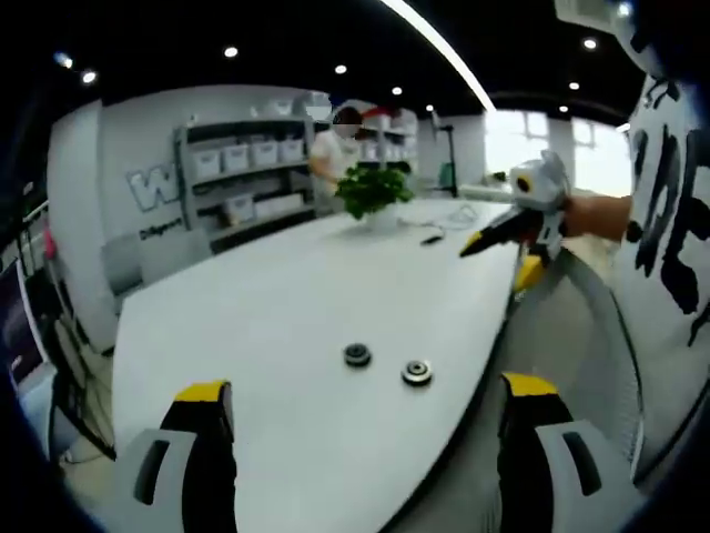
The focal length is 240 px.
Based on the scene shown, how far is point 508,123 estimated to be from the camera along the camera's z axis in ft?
10.823

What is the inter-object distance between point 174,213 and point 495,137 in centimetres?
531.9

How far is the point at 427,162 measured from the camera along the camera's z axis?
432.8cm

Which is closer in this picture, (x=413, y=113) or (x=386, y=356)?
(x=386, y=356)

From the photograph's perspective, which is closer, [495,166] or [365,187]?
[365,187]

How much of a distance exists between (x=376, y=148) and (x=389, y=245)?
3.253m

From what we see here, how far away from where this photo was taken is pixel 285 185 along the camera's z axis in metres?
2.877

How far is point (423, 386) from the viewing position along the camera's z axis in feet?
0.968

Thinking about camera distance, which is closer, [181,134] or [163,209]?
[181,134]

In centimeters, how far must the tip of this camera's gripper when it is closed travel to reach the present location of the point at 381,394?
20.9

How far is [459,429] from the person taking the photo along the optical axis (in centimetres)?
23.7

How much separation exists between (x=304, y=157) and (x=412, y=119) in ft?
9.321

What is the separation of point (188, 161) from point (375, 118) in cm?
292.2

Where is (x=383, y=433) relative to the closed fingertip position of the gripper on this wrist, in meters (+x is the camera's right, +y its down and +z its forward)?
(0.022, 0.135, 0.119)

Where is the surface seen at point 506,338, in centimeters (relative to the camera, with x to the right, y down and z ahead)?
(25.7, 11.7, 35.1)

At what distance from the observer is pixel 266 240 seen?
45.87 inches

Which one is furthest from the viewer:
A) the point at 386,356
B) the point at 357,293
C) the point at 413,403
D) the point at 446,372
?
the point at 357,293

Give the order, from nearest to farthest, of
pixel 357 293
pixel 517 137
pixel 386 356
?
pixel 386 356, pixel 357 293, pixel 517 137

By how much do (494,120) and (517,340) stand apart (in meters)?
5.039

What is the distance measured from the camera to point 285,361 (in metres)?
0.363

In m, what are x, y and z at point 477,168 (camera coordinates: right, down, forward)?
(2.294, -2.057, 3.952)

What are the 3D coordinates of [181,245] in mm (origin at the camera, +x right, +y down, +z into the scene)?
(-992, -144, 1017)

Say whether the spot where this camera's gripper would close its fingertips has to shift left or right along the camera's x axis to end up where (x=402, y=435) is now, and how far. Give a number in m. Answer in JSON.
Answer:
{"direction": "right", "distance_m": 0.044}

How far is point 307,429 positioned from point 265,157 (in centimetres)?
243.3

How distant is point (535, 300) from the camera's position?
0.994ft

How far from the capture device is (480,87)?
2630 mm

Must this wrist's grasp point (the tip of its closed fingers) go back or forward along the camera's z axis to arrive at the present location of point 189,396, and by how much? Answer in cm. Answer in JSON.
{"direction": "back", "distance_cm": 4.7}
